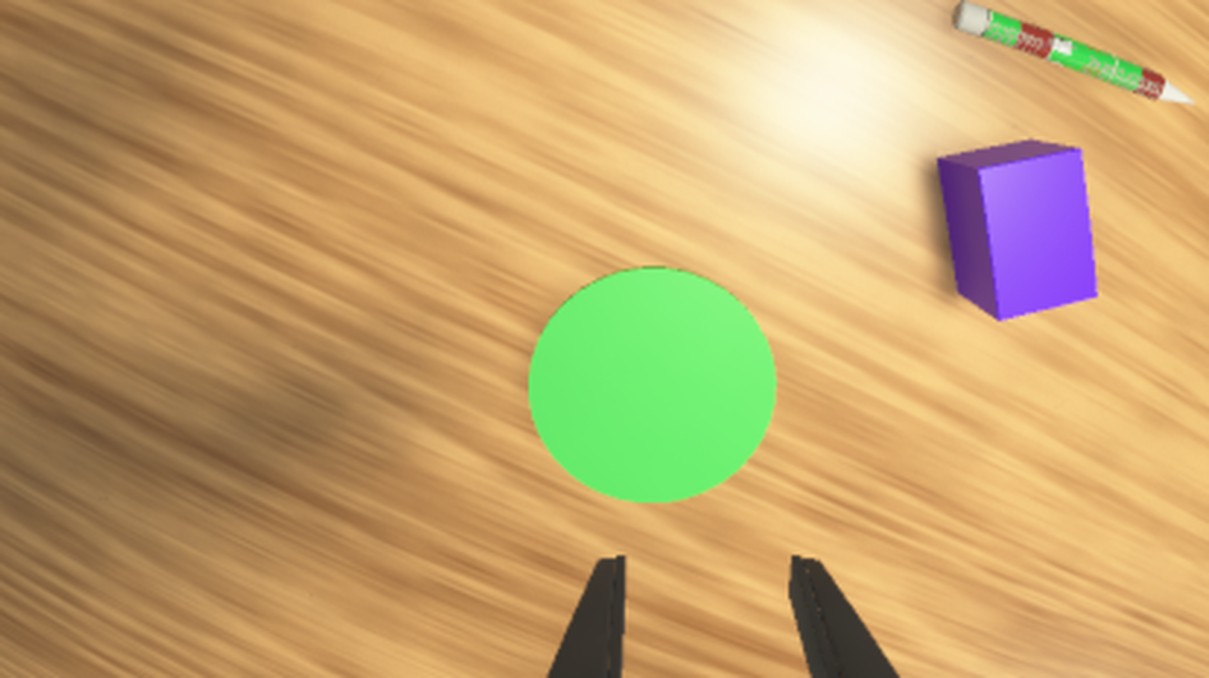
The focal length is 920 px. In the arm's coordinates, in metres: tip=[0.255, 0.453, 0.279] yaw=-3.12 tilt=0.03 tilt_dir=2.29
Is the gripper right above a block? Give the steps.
Block: pixel (1020, 226)
Going straight down, the gripper lands at: (662, 282)
Gap right in the image ≈ 0.114 m
Gap up in the image ≈ 0.029 m
Image right, in the arm's axes = (cos(yaw), sin(yaw)) = (cos(-3.12), sin(-3.12)) = (-1.000, -0.022)
Image up, in the arm's axes = (-sin(yaw), cos(yaw)) = (0.022, -1.000)
Move = gap right × image right + gap up × image up = 0.114 × (-1.000, -0.022) + 0.029 × (0.022, -1.000) = (-0.113, -0.032) m
New position = tip + move = (0.255, 0.453) + (-0.113, -0.032) = (0.142, 0.421) m
Length of the move = √((-0.113)² + (-0.032)²) = 0.117 m
Lined up (within 0.02 m)? 0.117 ≥ 0.02, so no
